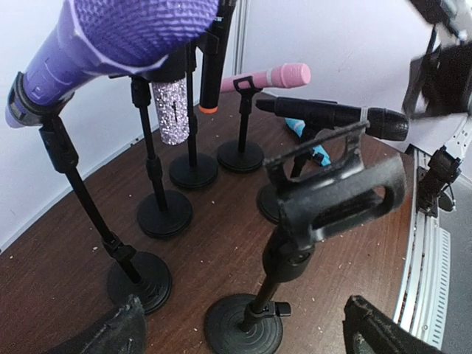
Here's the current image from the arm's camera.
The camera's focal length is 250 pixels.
Give the horizontal offset in the image from the fingertips to the black microphone at pixel (x=389, y=125). (Unit: cm) Round it. Use a full sentence.
To line the gripper up with the black microphone at pixel (x=389, y=125), it needs to move 19 cm right.
In its own camera frame, must the tool tip rise or drop to point straight at the black microphone at pixel (x=389, y=125)? Use a full sentence.
In the wrist camera frame, the gripper points at the black microphone at pixel (x=389, y=125) by going up.
What's the approach-axis offset to the black microphone at pixel (x=389, y=125) from the fingertips? (Unit: cm) Round it. Use a full sentence.
Measured along the approach axis, the fingertips are short of the black microphone at pixel (x=389, y=125) by 23 cm.
